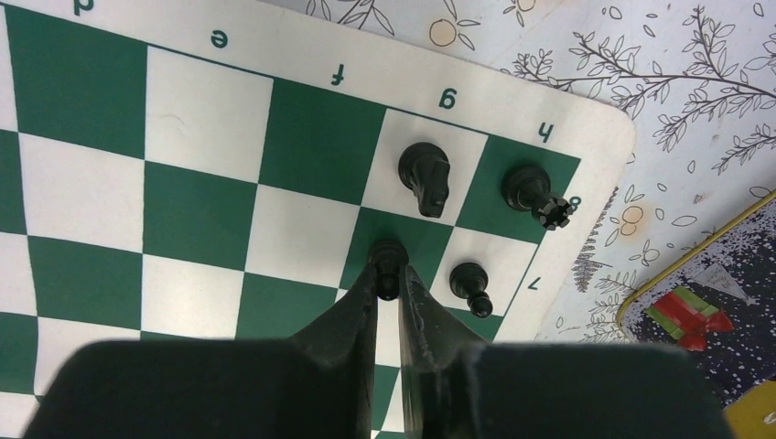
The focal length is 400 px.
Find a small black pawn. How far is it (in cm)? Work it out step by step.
Pixel: (467, 276)
Endpoints: (465, 262), (475, 315)
Size in the image = sqrt((475 - 465)**2 + (315 - 262)**2) = 54 px
True size ~ 2.1 cm
Distance = focal length * true size / size in the image = 400 * 2.1 / 54 = 15.6 cm
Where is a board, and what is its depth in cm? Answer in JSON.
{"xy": [211, 121], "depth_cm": 12.8}
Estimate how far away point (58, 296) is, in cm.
15.0
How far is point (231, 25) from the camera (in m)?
0.117
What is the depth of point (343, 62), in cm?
12.4
